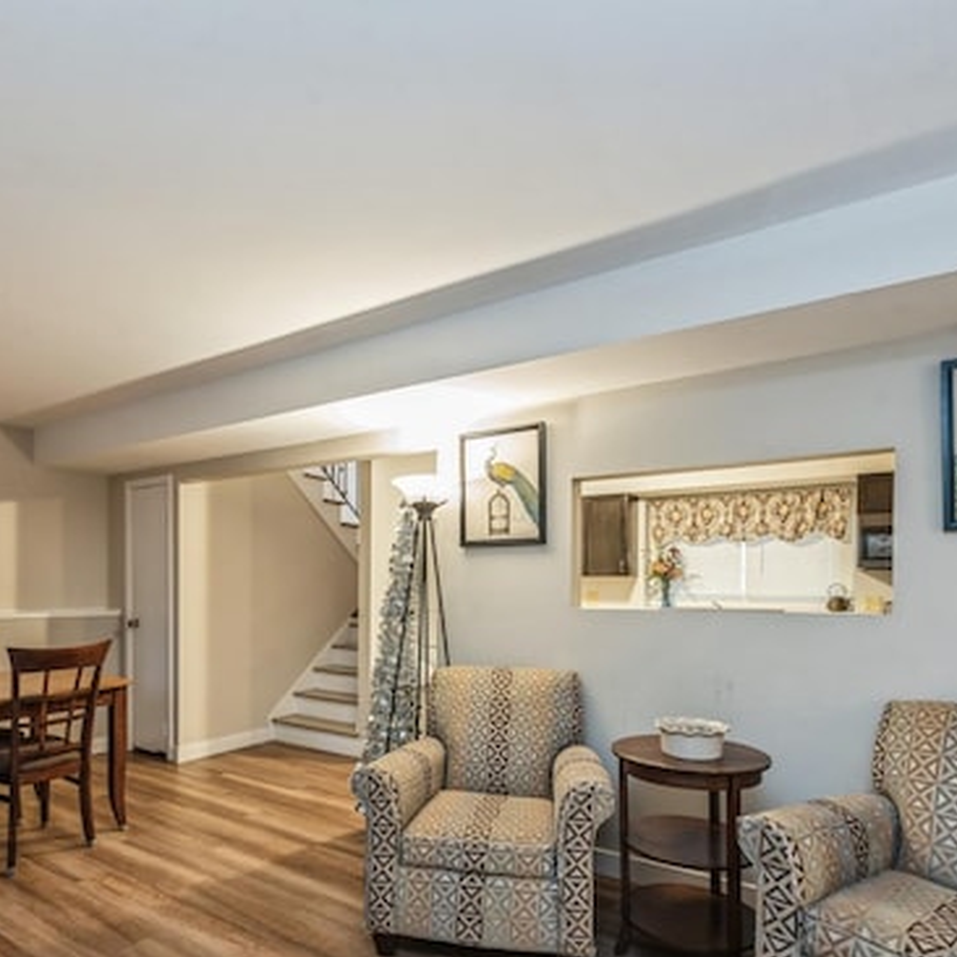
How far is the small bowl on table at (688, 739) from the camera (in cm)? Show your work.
Endpoints: (657, 734), (725, 740)
Real size ≈ 22.8 cm
Apparent size = √((725 − 657)² + (740 − 734)²) = 68 px
Focal length ≈ 730 px
Depth = focal length × real size ÷ apparent size = 730 × 22.8 ÷ 68 = 244.8 cm
